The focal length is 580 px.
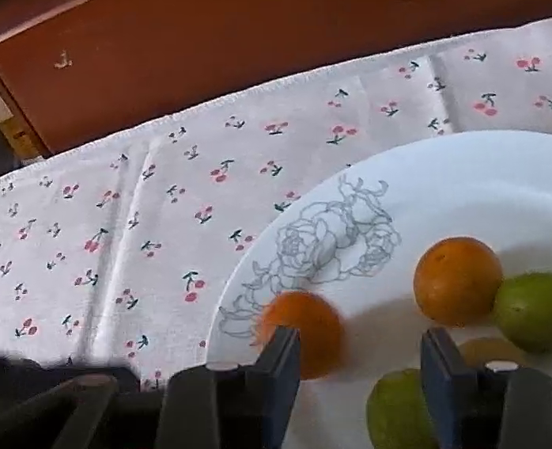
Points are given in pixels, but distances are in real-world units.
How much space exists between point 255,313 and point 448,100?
0.16 metres

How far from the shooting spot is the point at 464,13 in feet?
1.11

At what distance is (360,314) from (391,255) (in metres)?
0.03

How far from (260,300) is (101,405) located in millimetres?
172

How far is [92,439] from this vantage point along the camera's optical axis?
0.07 m

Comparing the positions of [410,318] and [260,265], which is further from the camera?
[260,265]

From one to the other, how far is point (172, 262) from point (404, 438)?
0.17 meters

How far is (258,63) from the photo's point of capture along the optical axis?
378 mm

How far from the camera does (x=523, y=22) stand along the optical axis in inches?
13.25

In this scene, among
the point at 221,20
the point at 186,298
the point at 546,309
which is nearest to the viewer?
the point at 546,309

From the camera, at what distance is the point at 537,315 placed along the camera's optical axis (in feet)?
0.59

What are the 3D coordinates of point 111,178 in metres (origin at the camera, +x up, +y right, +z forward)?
(0.030, -0.111, 0.388)

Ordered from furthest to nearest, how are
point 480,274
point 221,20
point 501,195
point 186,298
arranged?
point 221,20 → point 186,298 → point 501,195 → point 480,274

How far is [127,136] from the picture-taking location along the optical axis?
0.41 meters

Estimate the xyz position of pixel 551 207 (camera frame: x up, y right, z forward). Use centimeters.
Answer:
(0.7, 11.9, 23.5)

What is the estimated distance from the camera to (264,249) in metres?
0.27

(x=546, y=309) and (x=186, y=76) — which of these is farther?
(x=186, y=76)

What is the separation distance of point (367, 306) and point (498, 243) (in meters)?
0.06

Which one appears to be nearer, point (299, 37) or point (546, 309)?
point (546, 309)

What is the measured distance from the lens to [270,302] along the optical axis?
25.3cm

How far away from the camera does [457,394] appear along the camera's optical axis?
0.10m

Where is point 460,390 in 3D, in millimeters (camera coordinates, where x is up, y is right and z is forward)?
(-29, 31, 95)
